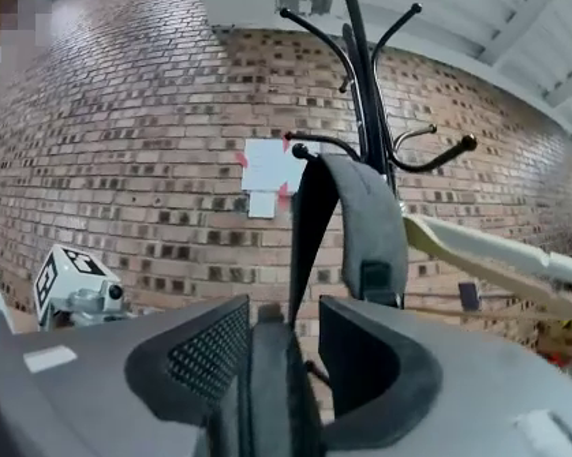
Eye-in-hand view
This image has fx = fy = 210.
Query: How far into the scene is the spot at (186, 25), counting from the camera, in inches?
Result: 33.1 in
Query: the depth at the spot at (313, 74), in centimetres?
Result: 82.9 cm
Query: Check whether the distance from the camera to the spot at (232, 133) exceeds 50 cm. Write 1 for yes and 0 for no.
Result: 1
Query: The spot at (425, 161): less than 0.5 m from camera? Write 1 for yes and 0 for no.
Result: 0
